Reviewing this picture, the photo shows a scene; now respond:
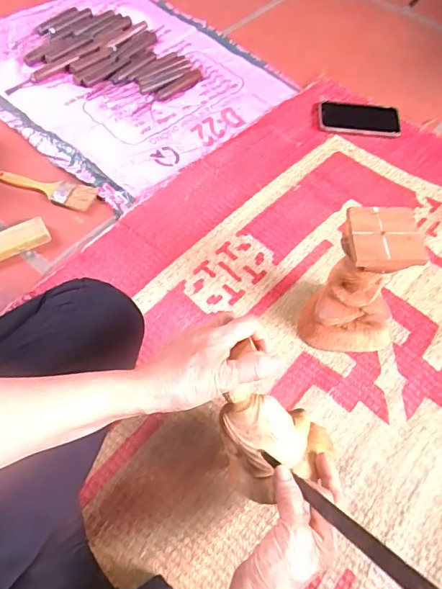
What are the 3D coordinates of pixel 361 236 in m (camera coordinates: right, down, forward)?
(0.153, -0.063, 0.504)

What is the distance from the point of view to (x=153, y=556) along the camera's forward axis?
0.490m

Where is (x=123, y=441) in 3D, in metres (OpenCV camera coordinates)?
(-0.118, 0.178, 0.559)

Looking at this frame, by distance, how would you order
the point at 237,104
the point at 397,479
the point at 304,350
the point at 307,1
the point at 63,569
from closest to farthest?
the point at 63,569 < the point at 397,479 < the point at 304,350 < the point at 237,104 < the point at 307,1

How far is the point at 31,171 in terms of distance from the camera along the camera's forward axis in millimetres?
774

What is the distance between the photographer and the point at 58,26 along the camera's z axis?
3.212ft

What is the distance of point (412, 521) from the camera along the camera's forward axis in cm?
51.3

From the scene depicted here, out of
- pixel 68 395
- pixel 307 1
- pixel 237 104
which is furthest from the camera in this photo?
pixel 307 1

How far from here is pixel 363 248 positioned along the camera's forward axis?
19.50 inches

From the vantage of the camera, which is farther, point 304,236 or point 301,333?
point 304,236

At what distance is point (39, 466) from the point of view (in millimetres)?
433

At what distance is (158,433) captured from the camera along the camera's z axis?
1.850 feet

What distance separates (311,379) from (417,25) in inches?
33.01

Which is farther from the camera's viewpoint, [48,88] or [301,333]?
[48,88]

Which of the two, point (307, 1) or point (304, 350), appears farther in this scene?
point (307, 1)

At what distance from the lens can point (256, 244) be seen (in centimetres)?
69.6

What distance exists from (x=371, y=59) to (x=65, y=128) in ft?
2.005

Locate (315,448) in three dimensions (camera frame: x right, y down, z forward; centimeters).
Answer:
(9.7, 15.9, 47.6)

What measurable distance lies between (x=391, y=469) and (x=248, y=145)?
0.550m

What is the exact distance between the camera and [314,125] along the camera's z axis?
0.830 m

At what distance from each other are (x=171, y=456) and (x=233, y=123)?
57.9 centimetres

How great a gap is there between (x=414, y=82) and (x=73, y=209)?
2.264 feet

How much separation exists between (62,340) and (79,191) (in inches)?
13.53
